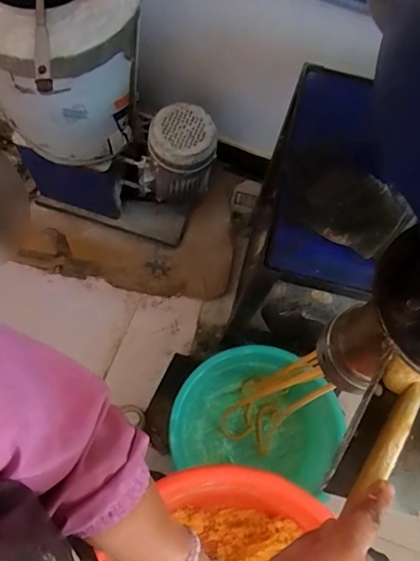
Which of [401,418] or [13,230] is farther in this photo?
[13,230]

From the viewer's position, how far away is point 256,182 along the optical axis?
4.608 ft

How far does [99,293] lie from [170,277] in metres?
0.22

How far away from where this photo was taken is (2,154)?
1.44 metres

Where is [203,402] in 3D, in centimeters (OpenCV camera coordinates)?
(-1.9, 32.9, 125.9)

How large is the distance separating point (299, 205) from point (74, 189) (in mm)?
703

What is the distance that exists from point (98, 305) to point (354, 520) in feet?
3.82

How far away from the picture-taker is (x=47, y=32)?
764mm

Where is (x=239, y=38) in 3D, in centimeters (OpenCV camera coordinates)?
(7.2, -59.7, 118.4)

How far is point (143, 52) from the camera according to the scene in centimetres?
118.4

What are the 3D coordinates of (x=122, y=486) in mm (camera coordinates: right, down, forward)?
(-72, 169, 381)

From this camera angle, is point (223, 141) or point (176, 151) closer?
point (176, 151)

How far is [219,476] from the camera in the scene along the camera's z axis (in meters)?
0.72

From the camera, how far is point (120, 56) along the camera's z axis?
0.86m

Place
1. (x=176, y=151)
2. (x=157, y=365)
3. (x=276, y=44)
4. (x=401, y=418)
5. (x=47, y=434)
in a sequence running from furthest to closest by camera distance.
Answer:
(x=157, y=365) → (x=276, y=44) → (x=176, y=151) → (x=401, y=418) → (x=47, y=434)

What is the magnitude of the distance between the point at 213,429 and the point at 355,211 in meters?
0.77

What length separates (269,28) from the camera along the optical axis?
1.17 metres

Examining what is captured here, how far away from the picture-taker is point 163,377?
4.313 feet

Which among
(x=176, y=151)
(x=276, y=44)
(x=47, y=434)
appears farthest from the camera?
(x=276, y=44)

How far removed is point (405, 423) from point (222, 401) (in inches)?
37.28

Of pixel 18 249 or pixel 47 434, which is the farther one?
pixel 18 249

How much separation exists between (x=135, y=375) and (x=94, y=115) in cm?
69.3

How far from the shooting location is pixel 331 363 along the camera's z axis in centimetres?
57.3
